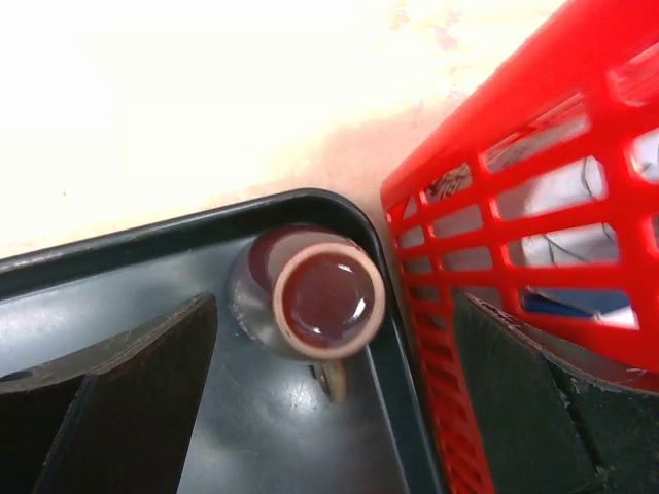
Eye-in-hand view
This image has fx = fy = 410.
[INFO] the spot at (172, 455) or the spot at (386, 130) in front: the spot at (172, 455)
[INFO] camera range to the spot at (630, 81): 8 cm
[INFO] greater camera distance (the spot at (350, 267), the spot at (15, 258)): the spot at (15, 258)
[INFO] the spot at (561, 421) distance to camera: 8 cm
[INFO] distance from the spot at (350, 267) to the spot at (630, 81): 9 cm
